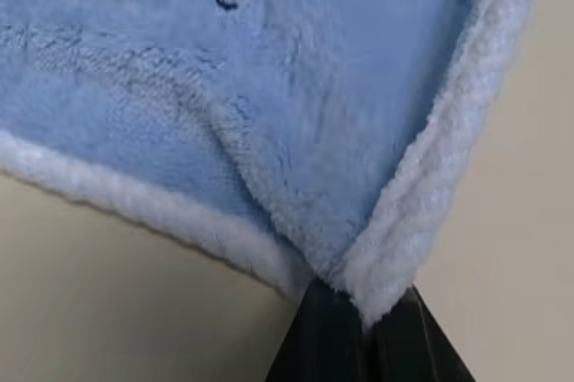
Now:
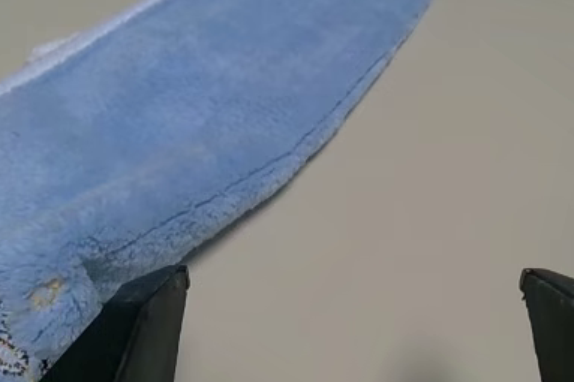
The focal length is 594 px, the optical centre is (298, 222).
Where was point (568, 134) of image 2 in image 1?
out of view
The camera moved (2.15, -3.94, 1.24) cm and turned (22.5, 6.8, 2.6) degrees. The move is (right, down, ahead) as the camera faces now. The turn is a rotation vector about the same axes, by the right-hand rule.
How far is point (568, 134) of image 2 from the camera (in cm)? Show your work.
Match in image 1: out of view, so can't triangulate
Depth ≈ 23.1 cm
